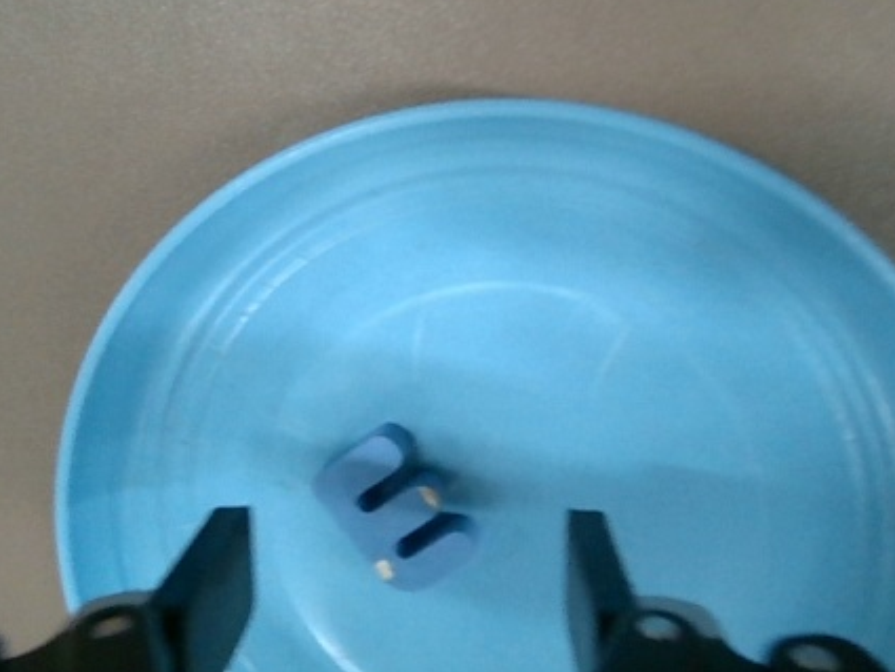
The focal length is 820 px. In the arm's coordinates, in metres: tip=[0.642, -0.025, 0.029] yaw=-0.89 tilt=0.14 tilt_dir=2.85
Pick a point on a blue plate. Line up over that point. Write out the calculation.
Blue plate: at (607, 312)
Where the gripper would land: (422, 527)
Offset right in the image ~ 0.041 m
Offset up in the image ~ 0.049 m
Image right, in the arm's axes = (cos(yaw), sin(yaw)) = (cos(-0.89), sin(-0.89)) = (0.629, -0.777)
Image up, in the arm's axes = (-sin(yaw), cos(yaw)) = (0.777, 0.629)
Move = offset right * image right + offset up * image up = 0.041 * (0.629, -0.777) + 0.049 * (0.777, 0.629) = (0.064, -0.001) m
Target = tip + move = (0.642, -0.025) + (0.064, -0.001) = (0.706, -0.026) m
Distance to move = sqrt(0.064**2 + (-0.001)**2) = 0.064 m
Already lined up (within 0.02 m)? 0.064 >= 0.02, so no
